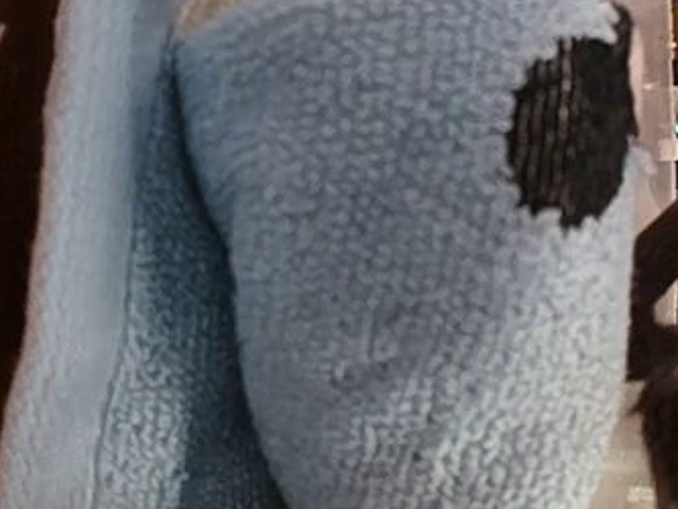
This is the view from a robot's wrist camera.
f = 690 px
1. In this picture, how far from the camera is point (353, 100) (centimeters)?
about 6.0 cm
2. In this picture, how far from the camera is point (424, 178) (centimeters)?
about 6.0 cm
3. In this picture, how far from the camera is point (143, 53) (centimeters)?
about 6.4 cm
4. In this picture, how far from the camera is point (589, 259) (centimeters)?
about 6.2 cm
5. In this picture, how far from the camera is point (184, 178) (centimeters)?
about 6.9 cm
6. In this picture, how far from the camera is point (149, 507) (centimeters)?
about 6.7 cm
